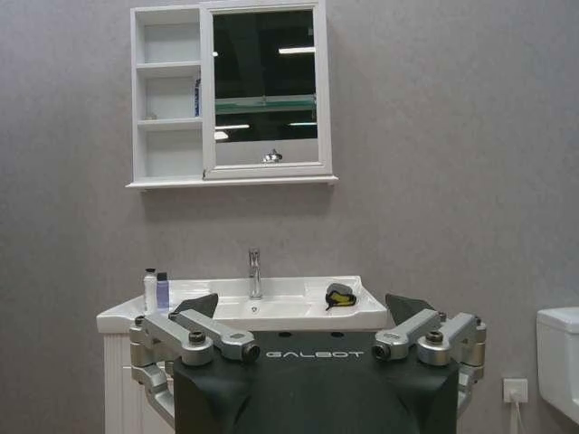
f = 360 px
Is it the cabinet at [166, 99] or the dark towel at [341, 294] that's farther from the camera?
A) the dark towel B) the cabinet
B
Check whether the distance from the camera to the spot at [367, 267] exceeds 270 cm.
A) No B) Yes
A
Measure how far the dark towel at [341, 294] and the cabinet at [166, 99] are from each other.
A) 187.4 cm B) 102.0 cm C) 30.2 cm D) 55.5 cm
B
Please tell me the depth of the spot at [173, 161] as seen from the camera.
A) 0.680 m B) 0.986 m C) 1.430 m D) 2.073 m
C
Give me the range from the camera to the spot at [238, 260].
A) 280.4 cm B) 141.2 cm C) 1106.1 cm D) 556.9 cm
B
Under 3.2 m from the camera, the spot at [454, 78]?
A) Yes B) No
A
